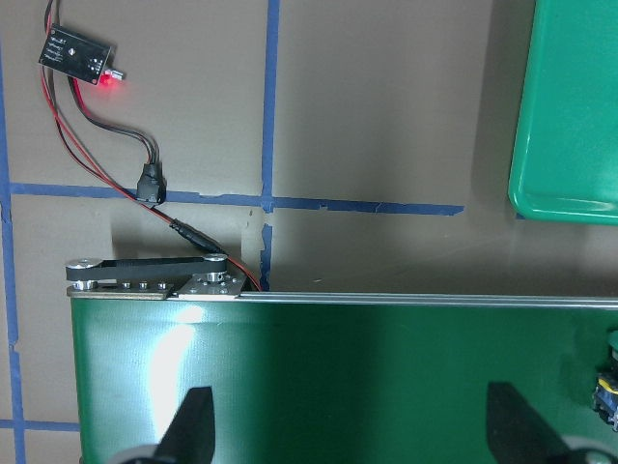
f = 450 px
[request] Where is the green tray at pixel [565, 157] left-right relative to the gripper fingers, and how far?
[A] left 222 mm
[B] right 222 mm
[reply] [B] right 222 mm
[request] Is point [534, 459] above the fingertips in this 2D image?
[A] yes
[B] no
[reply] [B] no
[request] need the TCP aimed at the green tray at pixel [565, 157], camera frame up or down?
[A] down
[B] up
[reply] [B] up
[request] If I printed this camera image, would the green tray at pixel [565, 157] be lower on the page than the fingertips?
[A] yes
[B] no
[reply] [B] no
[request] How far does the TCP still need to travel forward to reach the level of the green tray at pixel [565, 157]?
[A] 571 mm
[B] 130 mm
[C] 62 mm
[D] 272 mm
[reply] [D] 272 mm
